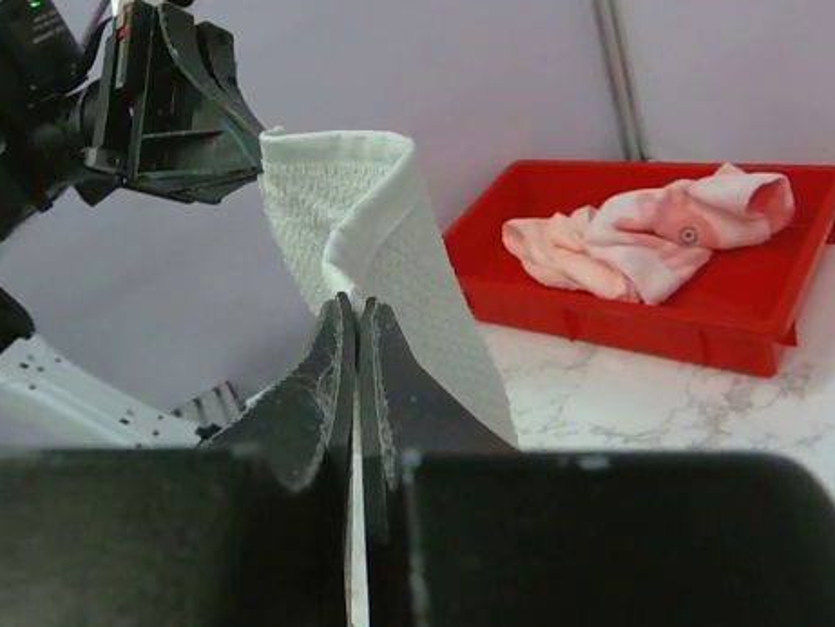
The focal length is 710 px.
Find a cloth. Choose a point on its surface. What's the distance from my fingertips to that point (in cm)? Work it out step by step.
Where the fingertips would meet: at (360, 318), depth ≈ 14.9 cm
Cloth: at (633, 249), depth ≈ 81.4 cm
Forward = object depth - fingertip depth = 81.4 - 14.9 = 66.5 cm
Right of the fingertips ≈ 30.5 cm
Down from the fingertips ≈ 1.4 cm
Straight-line distance = √(forward² + right² + down²) = √(66.5² + 30.5² + 1.4²) = 73.2 cm
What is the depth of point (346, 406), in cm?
9.1
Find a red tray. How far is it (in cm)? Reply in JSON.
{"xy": [729, 318], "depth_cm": 64.4}
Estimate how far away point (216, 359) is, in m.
0.970
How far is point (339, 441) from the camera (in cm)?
7.9
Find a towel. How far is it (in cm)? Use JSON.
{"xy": [386, 258], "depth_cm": 18.5}
